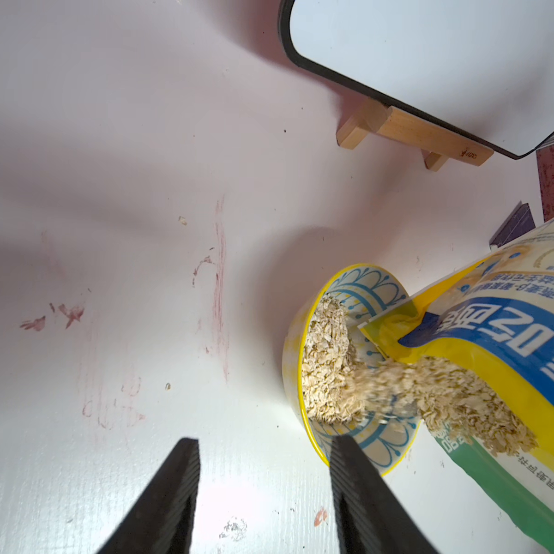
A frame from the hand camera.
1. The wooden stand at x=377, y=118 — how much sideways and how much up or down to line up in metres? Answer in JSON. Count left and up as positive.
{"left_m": -0.086, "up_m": 0.080}
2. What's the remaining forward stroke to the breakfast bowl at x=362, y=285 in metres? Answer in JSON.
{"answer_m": 0.124}
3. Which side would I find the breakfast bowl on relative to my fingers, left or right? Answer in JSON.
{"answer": "right"}
